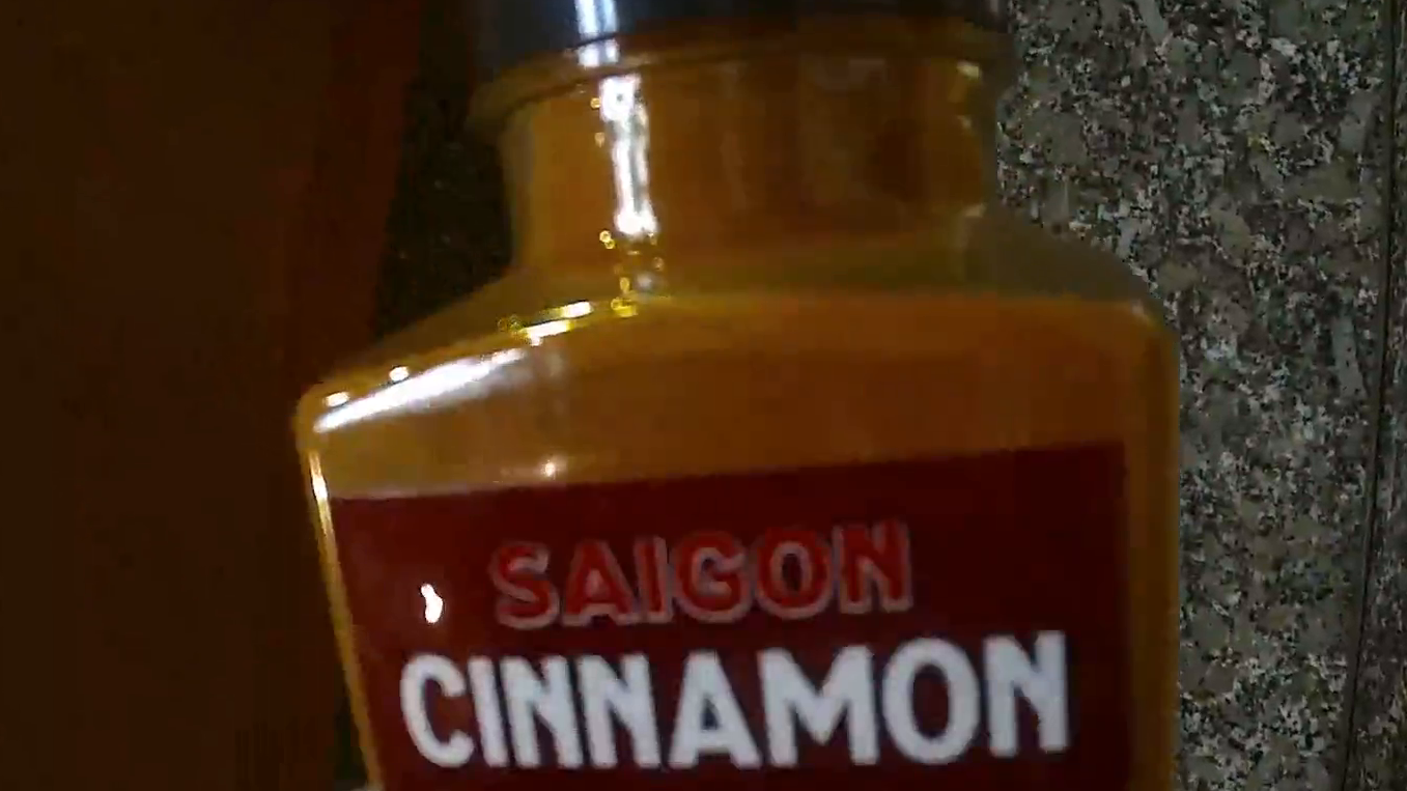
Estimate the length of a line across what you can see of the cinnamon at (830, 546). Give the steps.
Physical size ~ 7.4 cm
Edge pixels: (325, 560), (1175, 538)
Size in the image = sqrt((1175 - 325)**2 + (560 - 538)**2) = 850 px
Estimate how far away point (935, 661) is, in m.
0.080
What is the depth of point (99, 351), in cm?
33.2
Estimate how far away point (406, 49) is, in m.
0.479
